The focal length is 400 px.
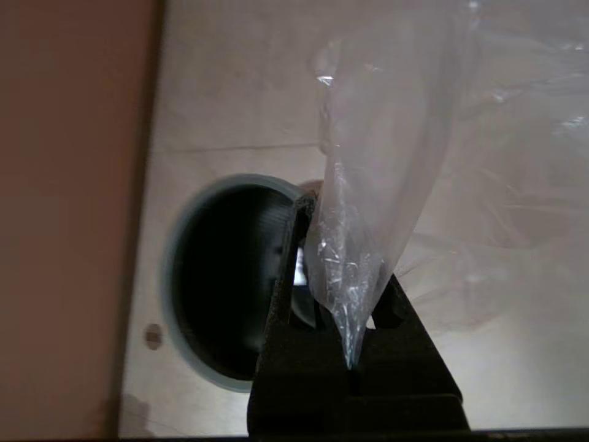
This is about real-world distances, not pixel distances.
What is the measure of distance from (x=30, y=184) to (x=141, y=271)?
0.998 ft

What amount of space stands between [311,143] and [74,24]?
52.8 centimetres

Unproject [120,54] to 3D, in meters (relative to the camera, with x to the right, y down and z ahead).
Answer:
(-0.385, -0.367, 0.876)

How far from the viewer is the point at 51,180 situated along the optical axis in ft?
2.501

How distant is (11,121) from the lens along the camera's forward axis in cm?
69.4

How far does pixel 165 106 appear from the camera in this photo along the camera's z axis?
3.089 feet

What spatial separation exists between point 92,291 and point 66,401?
0.737 ft

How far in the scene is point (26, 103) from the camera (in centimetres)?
71.3

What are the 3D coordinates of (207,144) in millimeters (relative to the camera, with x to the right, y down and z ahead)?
(-191, -168, 874)

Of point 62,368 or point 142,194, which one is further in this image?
point 142,194

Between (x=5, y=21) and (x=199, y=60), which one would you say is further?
(x=199, y=60)

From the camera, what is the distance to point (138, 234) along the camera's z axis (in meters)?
0.939

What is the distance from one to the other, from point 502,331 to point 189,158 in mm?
700

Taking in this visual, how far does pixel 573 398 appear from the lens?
523 millimetres

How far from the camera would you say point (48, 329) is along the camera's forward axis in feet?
2.521

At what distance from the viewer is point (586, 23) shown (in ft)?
1.825

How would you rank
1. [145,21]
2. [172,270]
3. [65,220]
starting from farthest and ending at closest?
[145,21], [65,220], [172,270]

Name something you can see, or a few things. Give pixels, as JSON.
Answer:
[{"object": "bag", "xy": [381, 185]}]
